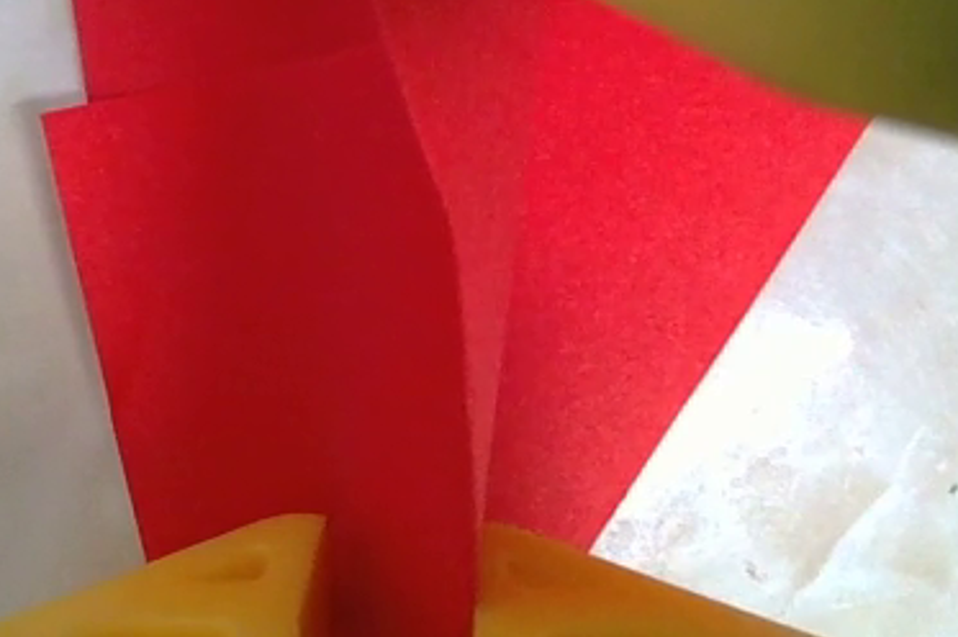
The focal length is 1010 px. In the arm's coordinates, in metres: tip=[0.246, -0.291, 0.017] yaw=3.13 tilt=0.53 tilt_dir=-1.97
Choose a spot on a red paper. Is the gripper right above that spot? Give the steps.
Red paper: at (381, 319)
Where the gripper would land: (392, 567)
Offset right in the image ≈ -0.001 m
Offset up in the image ≈ 0.024 m
Image right, in the arm's axes = (cos(yaw), sin(yaw)) = (cos(3.13), sin(3.13)) = (-1.000, 0.012)
Image up, in the arm's axes = (-sin(yaw), cos(yaw)) = (-0.012, -1.000)
Move = offset right × image right + offset up × image up = -0.001 × (-1.000, 0.012) + 0.024 × (-0.012, -1.000) = (0.001, -0.024) m
Goal = tip + move = (0.246, -0.291) + (0.001, -0.024) = (0.247, -0.315) m
Length of the move = √(0.001² + (-0.024)²) = 0.024 m
Lined up (within 0.02 m)? 0.024 ≥ 0.02, so no
